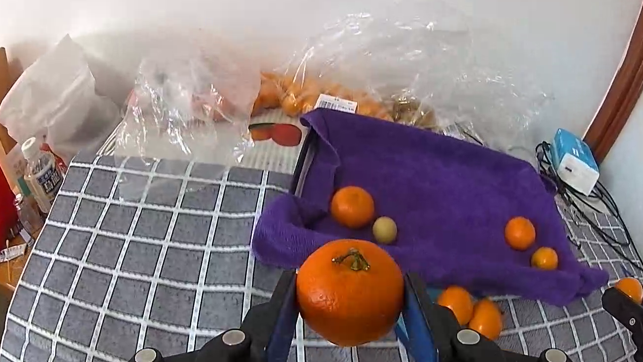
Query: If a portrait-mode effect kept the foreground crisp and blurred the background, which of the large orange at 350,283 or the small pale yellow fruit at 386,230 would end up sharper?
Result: the large orange
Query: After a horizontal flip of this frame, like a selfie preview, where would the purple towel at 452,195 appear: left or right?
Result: left
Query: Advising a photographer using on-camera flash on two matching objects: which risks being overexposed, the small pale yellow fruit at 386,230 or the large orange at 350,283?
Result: the large orange
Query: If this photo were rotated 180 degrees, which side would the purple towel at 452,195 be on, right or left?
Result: left
